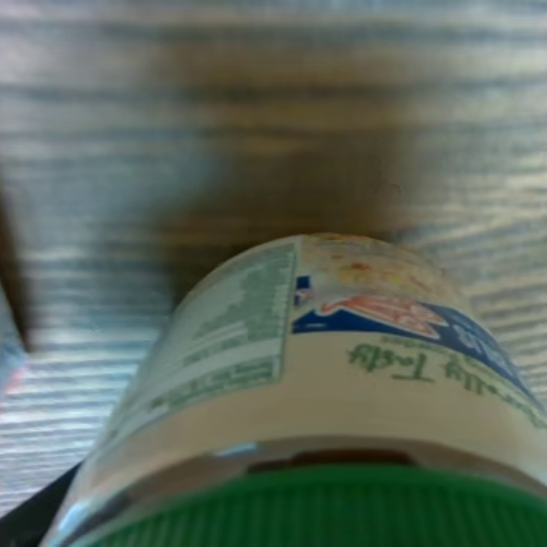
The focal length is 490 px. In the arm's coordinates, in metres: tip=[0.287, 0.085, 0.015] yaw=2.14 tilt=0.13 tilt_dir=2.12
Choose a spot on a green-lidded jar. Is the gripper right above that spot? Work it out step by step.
Green-lidded jar: at (330, 418)
Where the gripper would land: (327, 379)
Error right in the picture ≈ -0.005 m
Error up in the picture ≈ 0.037 m, ignoring height (the point only appears below the landing spot because of the viewpoint)
Picture right, in the arm's axes = (cos(yaw), sin(yaw)) = (cos(2.14), sin(2.14)) = (-0.539, 0.842)
Picture up, in the arm's axes = (-sin(yaw), cos(yaw)) = (-0.842, -0.539)
Move = error right × picture right + error up × picture up = -0.005 × (-0.539, 0.842) + 0.037 × (-0.842, -0.539) = (-0.028, -0.024) m
New position = tip + move = (0.287, 0.085) + (-0.028, -0.024) = (0.259, 0.061) m
Distance to move = √((-0.028)² + (-0.024)²) = 0.037 m
Lined up (within 0.02 m)? 0.037 ≥ 0.02, so no
